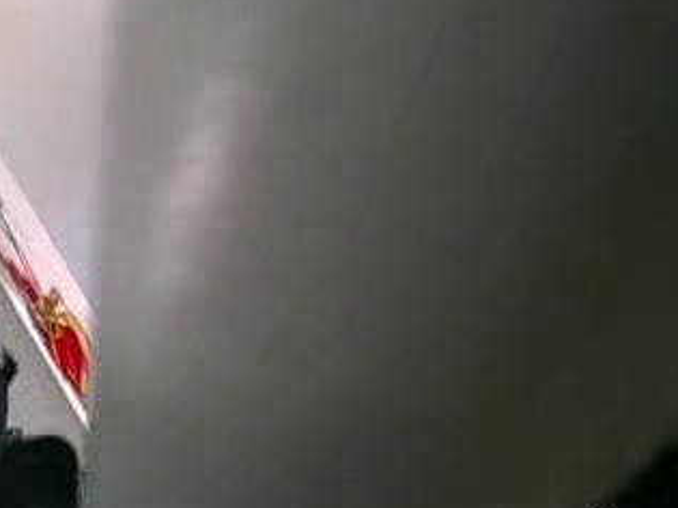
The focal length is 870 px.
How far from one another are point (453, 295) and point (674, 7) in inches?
0.83

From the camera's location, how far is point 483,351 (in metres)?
0.064

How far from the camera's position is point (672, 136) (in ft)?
0.194

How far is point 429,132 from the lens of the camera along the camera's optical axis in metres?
0.048

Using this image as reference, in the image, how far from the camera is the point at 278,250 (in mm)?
59

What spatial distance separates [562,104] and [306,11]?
16 mm

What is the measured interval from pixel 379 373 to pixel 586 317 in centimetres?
1.9

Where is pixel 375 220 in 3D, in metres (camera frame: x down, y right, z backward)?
(-0.002, 0.002, -0.053)

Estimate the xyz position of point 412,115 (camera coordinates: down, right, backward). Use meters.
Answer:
(-0.007, 0.004, -0.048)

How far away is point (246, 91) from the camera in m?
0.057

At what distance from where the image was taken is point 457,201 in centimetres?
5.0

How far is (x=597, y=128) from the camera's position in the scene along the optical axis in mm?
52

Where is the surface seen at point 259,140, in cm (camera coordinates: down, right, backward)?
(-0.7, -0.5, -5.5)

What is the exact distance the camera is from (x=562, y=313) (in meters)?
0.068

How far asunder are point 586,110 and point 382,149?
0.44 inches

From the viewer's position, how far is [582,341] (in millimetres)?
73

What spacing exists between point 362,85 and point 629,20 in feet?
0.046
